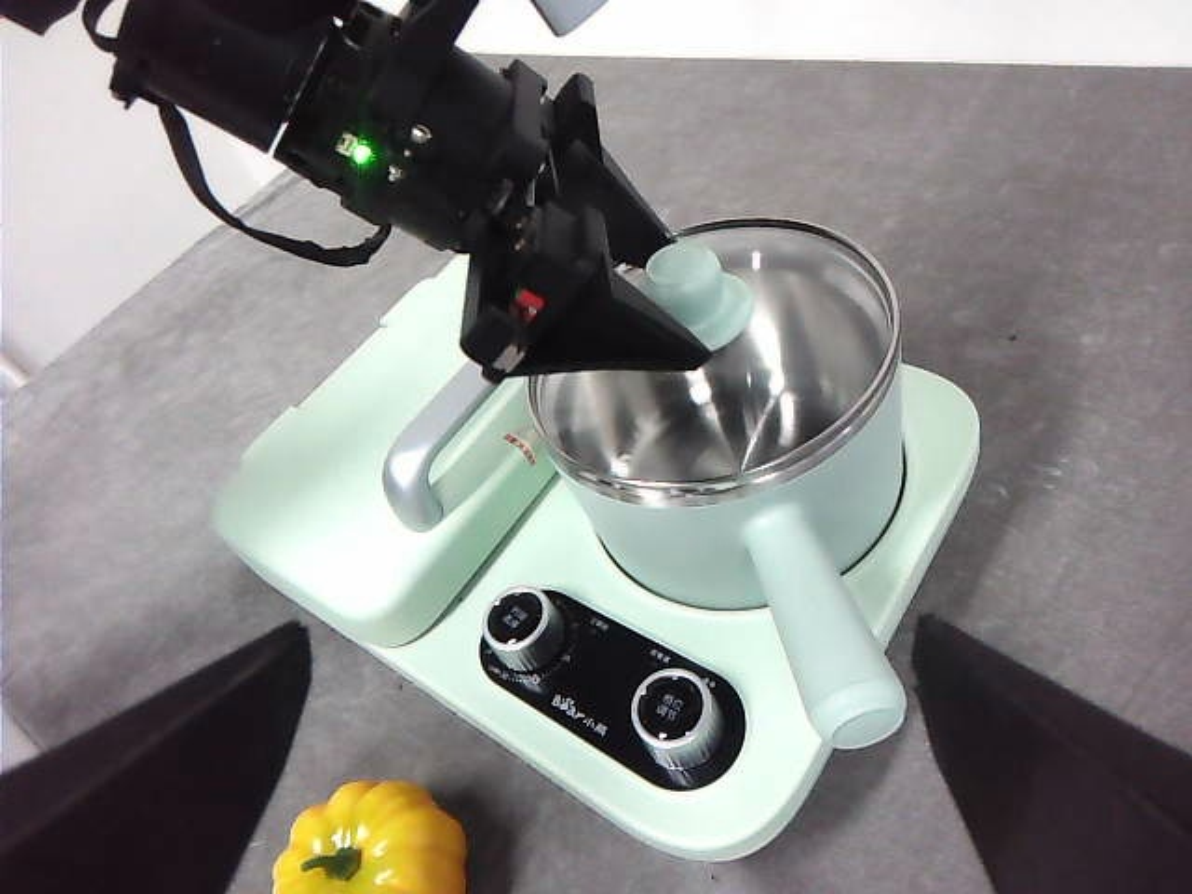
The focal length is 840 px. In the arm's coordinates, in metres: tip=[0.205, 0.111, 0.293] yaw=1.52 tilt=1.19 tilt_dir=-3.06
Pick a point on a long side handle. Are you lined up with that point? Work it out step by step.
Long side handle: pixel (812, 623)
Where the gripper would land if lowered straight down: below the image
Gap right in the image ≈ 0.021 m
Gap up in the image ≈ 0.096 m
Image right, in the arm's axes = (cos(yaw), sin(yaw)) = (cos(1.52), sin(1.52)) = (0.051, 0.999)
Image up, in the arm's axes = (-sin(yaw), cos(yaw)) = (-0.999, 0.051)
Move = gap right × image right + gap up × image up = 0.021 × (0.051, 0.999) + 0.096 × (-0.999, 0.051) = (-0.095, 0.026) m
Target = tip + move = (0.205, 0.111) + (-0.095, 0.026) = (0.110, 0.137) m
Length of the move = √((-0.095)² + 0.026²) = 0.098 m
Lined up (within 0.02 m)? 0.098 ≥ 0.02, so no
